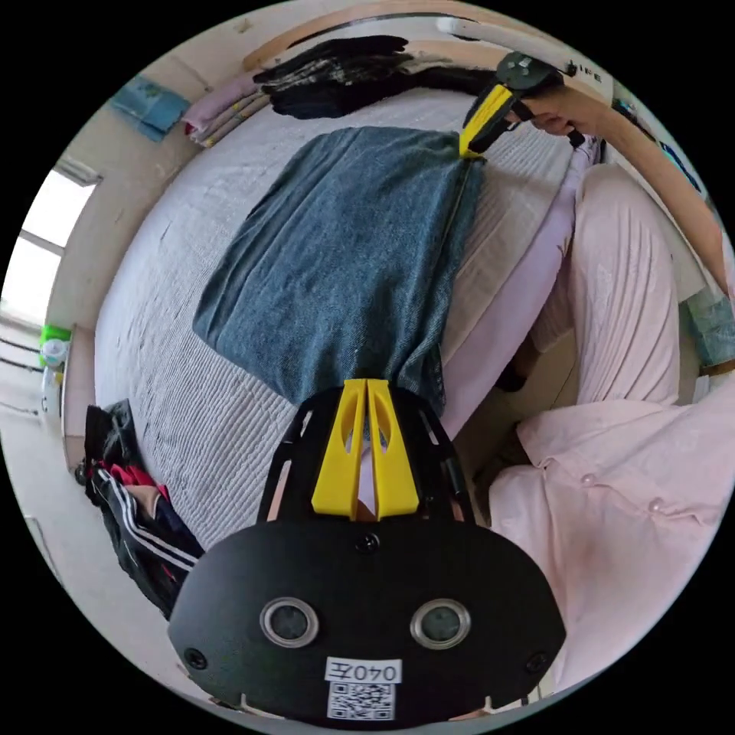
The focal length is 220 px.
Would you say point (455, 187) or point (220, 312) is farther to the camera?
point (220, 312)

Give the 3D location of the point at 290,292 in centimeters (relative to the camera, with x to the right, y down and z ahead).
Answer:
(-7.9, -8.2, 19.7)

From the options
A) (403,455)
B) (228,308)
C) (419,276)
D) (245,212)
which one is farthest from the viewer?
(245,212)

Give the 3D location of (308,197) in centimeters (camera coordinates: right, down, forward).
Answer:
(-7.6, -21.8, 20.7)

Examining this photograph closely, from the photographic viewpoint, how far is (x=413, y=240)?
0.164 metres

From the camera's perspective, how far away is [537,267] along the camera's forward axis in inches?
7.27

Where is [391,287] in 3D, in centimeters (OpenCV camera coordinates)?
(1.8, -7.1, 16.6)

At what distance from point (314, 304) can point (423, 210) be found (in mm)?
137

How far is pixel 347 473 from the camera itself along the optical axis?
0.233 ft

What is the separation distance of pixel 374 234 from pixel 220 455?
1.060 ft

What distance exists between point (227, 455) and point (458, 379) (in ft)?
0.962

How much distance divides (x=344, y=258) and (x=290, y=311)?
2.86 inches

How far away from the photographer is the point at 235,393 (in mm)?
241

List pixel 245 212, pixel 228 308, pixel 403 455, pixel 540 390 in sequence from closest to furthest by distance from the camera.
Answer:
pixel 403 455
pixel 228 308
pixel 245 212
pixel 540 390

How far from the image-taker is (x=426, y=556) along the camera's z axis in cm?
4.2

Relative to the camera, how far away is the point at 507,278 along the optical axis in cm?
19.0

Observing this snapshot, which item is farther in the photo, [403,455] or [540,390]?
[540,390]

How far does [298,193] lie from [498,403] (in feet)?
2.322

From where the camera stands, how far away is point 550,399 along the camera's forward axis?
0.557 m

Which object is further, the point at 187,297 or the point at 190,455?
the point at 187,297

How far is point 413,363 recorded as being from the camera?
15.9 centimetres

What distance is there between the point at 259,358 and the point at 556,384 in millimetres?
812

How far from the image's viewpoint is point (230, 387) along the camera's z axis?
244mm
